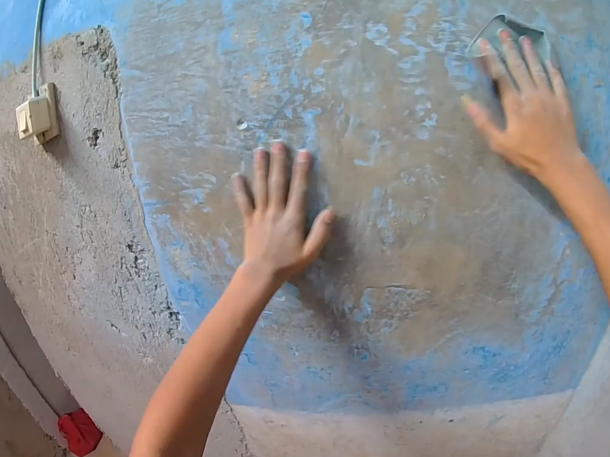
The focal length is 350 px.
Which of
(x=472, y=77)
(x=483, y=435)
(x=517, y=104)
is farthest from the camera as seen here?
(x=483, y=435)

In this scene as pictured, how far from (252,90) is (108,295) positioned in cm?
48.9

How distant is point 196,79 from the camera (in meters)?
0.402

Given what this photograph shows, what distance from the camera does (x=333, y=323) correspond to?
1.719ft

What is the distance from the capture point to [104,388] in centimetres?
79.7

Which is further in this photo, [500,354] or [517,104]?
[500,354]

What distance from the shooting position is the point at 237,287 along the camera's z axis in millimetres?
395

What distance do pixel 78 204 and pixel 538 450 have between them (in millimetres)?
1192

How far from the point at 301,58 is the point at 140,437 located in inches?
16.74

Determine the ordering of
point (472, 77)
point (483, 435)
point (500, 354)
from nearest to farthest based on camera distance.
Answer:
1. point (472, 77)
2. point (500, 354)
3. point (483, 435)

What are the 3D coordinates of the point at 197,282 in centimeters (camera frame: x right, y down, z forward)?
(-17.7, 8.5, 54.0)

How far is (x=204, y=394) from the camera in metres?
0.298

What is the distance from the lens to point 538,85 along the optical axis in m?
0.297

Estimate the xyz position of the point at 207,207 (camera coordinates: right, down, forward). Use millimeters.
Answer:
(-139, -30, 474)

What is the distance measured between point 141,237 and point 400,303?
0.427 metres

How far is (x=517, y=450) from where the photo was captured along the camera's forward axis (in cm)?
61.6

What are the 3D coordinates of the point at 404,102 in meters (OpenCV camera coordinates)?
(0.110, -0.148, 0.370)

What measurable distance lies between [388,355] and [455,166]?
1.067 ft

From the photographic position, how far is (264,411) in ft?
2.200

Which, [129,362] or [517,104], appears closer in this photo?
[517,104]

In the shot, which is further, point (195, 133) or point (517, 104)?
point (195, 133)

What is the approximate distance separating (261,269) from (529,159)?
1.094ft

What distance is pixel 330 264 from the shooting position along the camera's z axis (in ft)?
1.575
